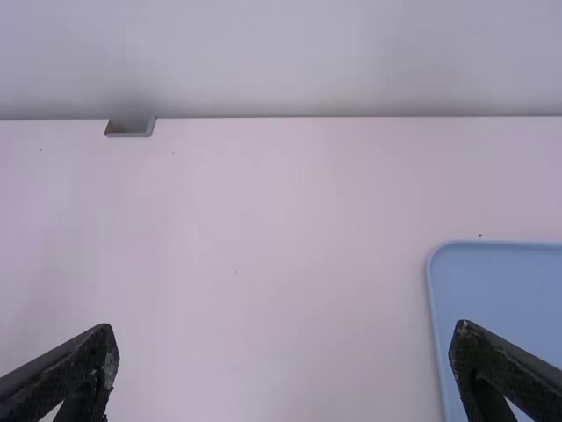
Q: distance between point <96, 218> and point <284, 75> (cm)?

The Euclidean distance from point <96, 218> to point <284, 75> measures 27.5 cm.

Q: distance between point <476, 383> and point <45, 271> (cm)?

The Euclidean distance from point <476, 383> to point <45, 271> measures 40.5 cm.

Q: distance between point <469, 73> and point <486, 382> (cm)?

The Euclidean distance from point <469, 73> to point <486, 382> measures 41.5 cm.

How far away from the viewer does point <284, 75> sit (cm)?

Point <284, 75> has a depth from the camera of 41.4 cm.

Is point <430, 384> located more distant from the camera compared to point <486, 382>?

Yes.

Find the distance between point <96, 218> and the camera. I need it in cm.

Along the camera's viewing axis, point <96, 218> is 38.5 cm out.

